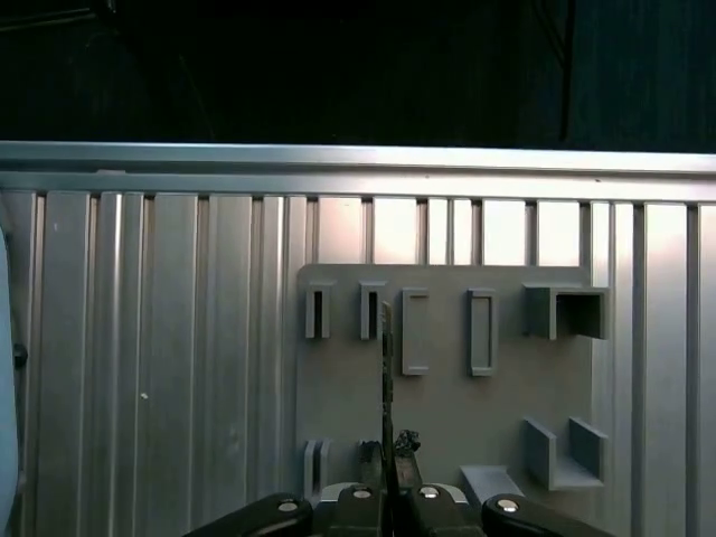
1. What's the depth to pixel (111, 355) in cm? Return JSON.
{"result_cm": 31.6}
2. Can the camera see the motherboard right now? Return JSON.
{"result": false}
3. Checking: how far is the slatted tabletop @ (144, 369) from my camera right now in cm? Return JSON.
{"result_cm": 31.6}
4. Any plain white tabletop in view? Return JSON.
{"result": false}
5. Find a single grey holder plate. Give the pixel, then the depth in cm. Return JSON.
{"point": [448, 415], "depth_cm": 30.9}
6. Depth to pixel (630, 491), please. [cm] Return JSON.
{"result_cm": 31.6}
